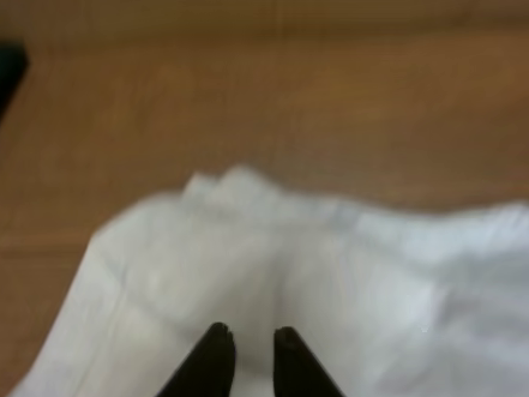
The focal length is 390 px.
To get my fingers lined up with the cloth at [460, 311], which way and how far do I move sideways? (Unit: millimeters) 114 millimeters to the right or so.
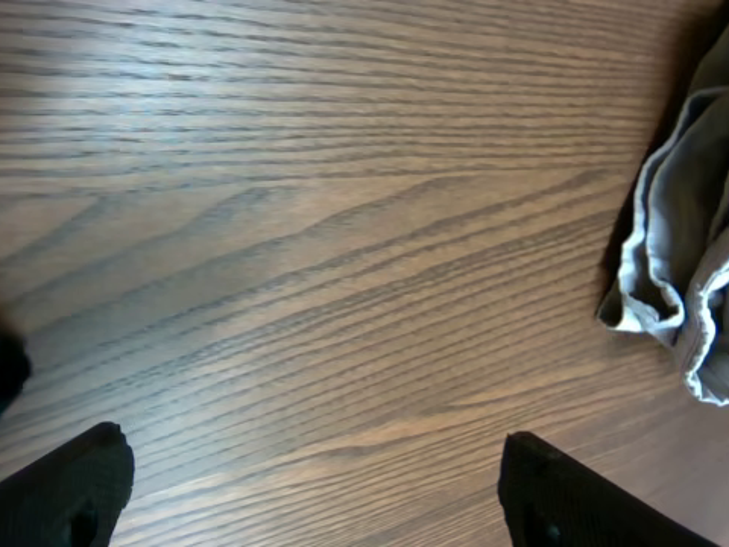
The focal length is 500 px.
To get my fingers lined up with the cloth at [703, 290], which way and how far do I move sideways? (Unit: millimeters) 214 millimeters to the right or so.
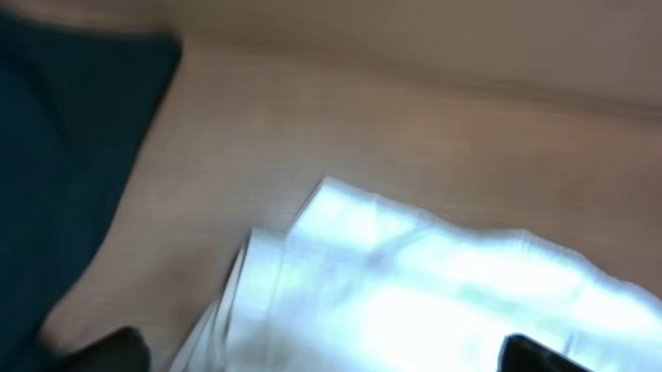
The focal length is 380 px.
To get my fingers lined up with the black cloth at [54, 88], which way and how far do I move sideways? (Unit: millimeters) 206 millimeters to the left or so.
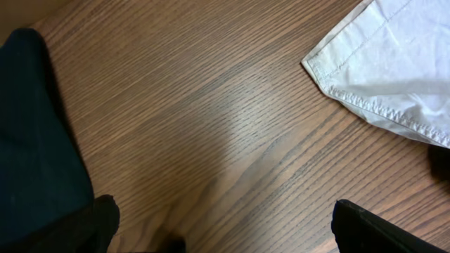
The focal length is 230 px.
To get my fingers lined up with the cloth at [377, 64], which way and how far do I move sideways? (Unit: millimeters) 168 millimeters to the right or so.
